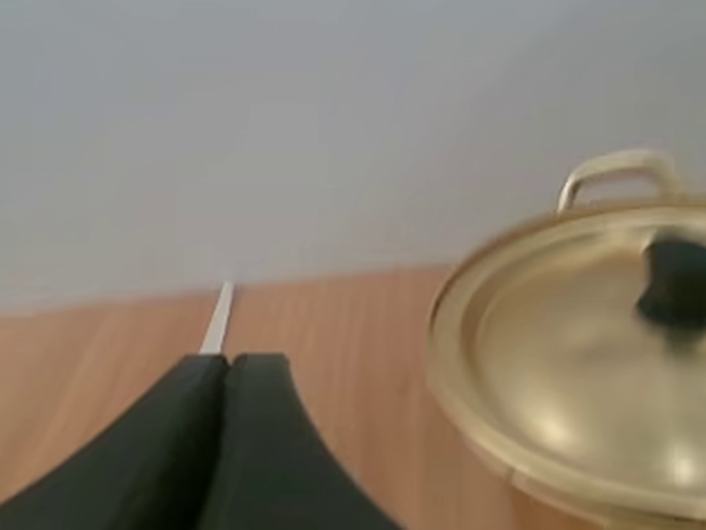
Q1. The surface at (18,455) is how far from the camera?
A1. 16.4 in.

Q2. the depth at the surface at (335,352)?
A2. 17.7 in.

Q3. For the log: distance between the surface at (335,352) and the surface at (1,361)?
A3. 8.0 in.

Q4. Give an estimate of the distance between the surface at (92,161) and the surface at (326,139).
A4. 5.4 in.

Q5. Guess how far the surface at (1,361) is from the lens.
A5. 19.8 in.

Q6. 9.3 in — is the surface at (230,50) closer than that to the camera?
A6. No.

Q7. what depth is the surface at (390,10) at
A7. 17.5 in.

